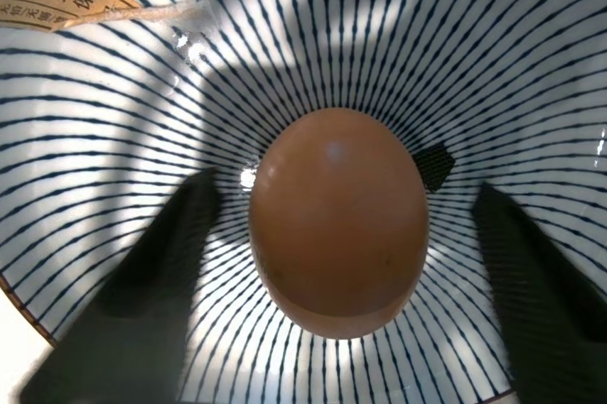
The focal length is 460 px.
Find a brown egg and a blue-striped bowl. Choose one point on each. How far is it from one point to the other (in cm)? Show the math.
Brown egg: pixel (337, 229), depth ≈ 9.8 cm
Blue-striped bowl: pixel (80, 136), depth ≈ 11.2 cm
Difference in the image plane ≈ 6.6 cm
Depth difference = 11.2 - 9.8 = 1.4 cm
Straight-line distance = √(difference in the image plane² + depth difference²) = √(6.6² + 1.4²) = 6.7 cm
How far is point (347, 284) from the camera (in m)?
0.10
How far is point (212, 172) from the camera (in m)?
0.13
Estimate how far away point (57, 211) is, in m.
0.12
